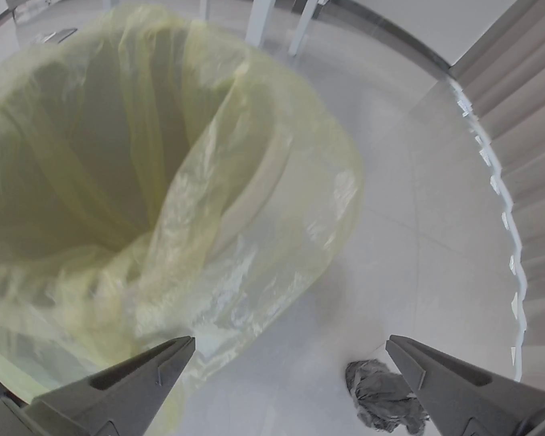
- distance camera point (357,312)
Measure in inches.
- around 12.0in
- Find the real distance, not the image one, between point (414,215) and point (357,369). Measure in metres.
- around 0.355m
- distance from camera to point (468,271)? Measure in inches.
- around 16.1in
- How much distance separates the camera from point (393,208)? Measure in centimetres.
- around 40.6cm
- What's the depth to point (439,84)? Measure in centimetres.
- around 97.3cm
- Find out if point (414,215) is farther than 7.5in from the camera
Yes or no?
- yes
